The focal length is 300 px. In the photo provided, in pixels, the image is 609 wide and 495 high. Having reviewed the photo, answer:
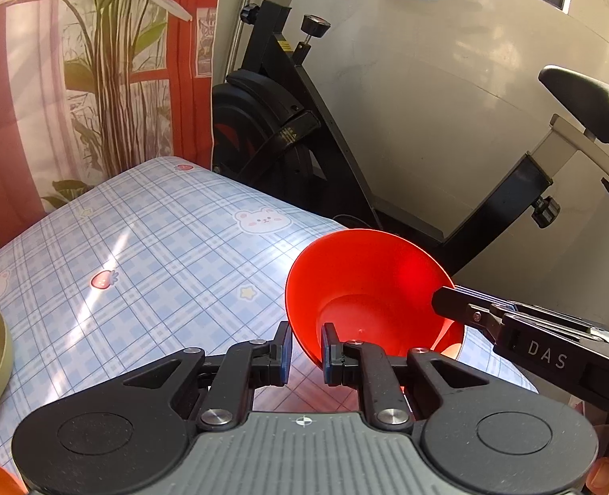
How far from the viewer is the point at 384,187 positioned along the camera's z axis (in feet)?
2.871

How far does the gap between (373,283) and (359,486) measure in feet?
0.605

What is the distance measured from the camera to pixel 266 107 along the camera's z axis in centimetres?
61.2

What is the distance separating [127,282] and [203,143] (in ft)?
1.457

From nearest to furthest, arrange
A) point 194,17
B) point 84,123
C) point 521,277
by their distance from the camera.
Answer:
point 84,123 → point 194,17 → point 521,277

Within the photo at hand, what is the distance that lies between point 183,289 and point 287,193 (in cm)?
47.4

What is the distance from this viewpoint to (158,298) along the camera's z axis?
0.244 meters

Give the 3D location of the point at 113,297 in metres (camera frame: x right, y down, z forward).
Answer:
(-0.178, 0.045, 0.235)

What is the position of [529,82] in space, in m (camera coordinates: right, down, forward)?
(0.529, -0.396, 0.472)

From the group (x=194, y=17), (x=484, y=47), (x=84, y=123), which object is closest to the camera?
(x=84, y=123)

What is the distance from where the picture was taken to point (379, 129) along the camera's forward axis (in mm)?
790

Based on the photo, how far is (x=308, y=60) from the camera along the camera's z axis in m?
0.794

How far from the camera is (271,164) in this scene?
0.665 metres

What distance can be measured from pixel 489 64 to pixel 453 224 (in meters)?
0.464

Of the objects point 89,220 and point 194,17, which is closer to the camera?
point 89,220

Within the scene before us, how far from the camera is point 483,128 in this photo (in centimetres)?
61.0

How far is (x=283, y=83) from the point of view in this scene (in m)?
0.571

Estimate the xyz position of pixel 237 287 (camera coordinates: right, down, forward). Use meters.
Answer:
(-0.062, 0.036, 0.268)

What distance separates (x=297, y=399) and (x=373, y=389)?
155 mm

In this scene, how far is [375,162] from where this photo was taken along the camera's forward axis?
2.792ft

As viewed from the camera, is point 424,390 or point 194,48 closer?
point 424,390

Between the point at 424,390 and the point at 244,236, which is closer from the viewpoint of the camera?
the point at 424,390

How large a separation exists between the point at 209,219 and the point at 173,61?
0.355 m
